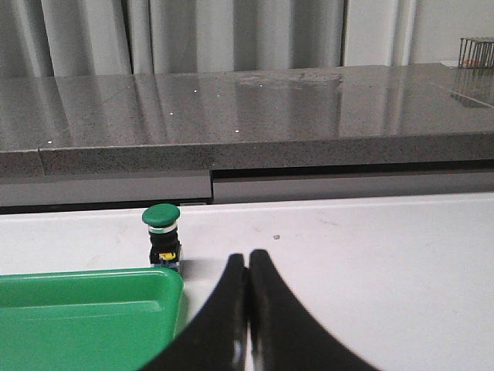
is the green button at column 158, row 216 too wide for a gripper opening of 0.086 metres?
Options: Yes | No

No

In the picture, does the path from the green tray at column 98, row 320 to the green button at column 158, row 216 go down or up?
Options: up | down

up

